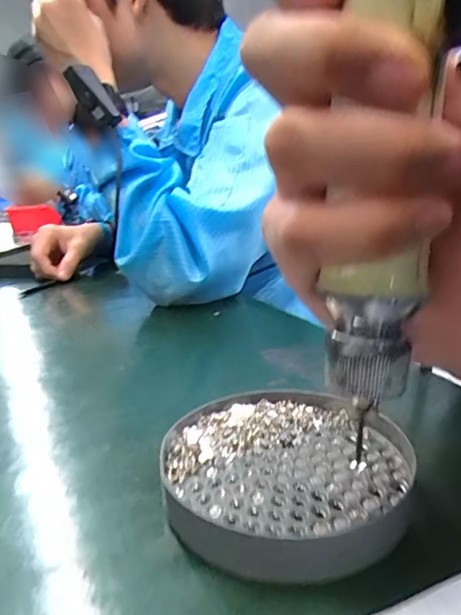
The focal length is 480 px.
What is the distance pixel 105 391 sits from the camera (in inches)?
13.84

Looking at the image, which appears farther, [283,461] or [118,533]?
[283,461]

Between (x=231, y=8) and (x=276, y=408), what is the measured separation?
0.604 metres

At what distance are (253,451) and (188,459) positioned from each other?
0.032 meters

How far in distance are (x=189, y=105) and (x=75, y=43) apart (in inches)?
6.61

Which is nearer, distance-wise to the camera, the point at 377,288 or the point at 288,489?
the point at 377,288

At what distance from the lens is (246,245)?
0.528 m

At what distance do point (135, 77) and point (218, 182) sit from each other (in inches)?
14.03

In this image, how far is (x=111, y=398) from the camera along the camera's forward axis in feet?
1.120

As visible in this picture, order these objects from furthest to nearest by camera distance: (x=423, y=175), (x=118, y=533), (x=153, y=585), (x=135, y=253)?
(x=135, y=253)
(x=118, y=533)
(x=153, y=585)
(x=423, y=175)

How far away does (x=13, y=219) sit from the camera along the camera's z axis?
1.520m

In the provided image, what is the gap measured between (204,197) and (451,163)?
0.415 m

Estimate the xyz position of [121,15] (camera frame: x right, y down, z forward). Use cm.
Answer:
(-12.2, -32.5, 53.3)

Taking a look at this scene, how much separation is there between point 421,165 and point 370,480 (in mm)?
144

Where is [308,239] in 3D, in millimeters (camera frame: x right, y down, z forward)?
(22, -19, 133)

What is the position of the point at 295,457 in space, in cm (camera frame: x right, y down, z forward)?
(3.2, 7.3, 23.3)

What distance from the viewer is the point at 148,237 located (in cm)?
51.7

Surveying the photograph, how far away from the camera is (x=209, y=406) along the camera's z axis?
0.267 m

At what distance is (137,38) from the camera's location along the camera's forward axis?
25.17 inches

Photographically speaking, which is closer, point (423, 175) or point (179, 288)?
point (423, 175)

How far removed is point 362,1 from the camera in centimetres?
13.1

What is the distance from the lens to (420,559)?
0.598 ft

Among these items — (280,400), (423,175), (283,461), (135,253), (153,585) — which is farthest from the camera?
(135,253)
